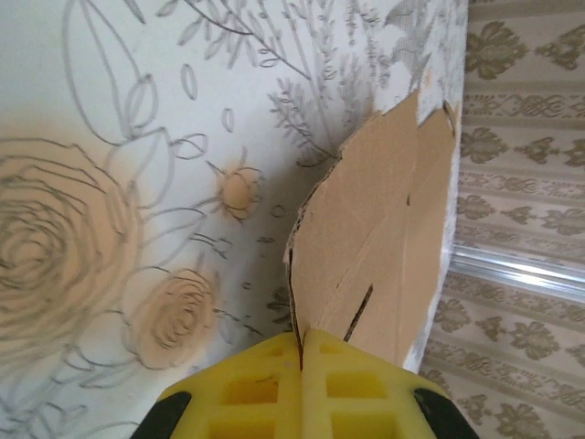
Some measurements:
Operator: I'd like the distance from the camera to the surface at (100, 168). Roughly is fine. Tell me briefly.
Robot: About 0.07 m from the camera.
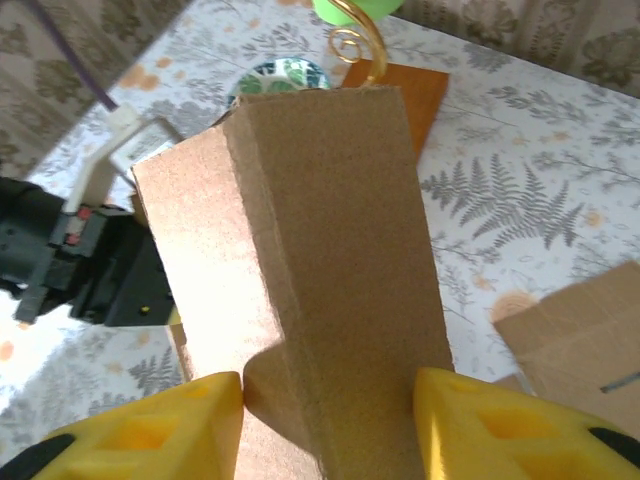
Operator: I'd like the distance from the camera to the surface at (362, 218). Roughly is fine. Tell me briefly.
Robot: About 0.09 m from the camera.
